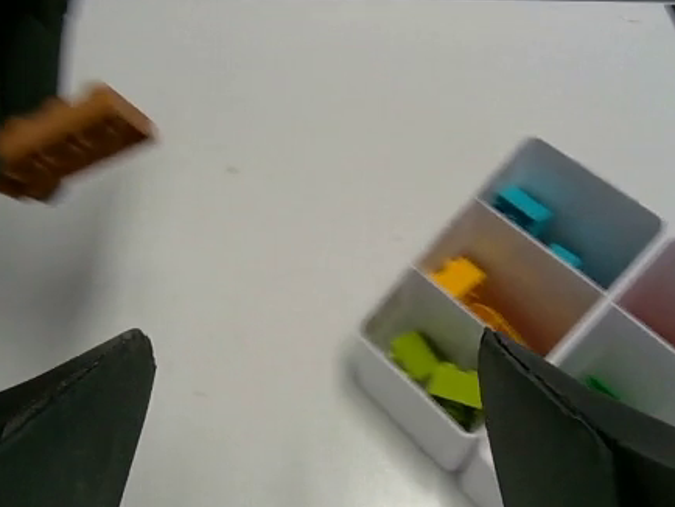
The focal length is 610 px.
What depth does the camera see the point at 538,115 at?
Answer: 56.8cm
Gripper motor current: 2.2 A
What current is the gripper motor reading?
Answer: The gripper motor current reads 2.2 A.
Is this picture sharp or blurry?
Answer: It is rather blurry, with soft edges throughout.
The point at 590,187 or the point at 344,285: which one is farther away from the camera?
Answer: the point at 344,285
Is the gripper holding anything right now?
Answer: No, there is nothing between its two dark fingers.
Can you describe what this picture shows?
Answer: A robot gripper's two dark fingers are open above a pale tabletop, with a divided container of blue, orange and green pieces on the right and a brownish-orange object at the upper left.
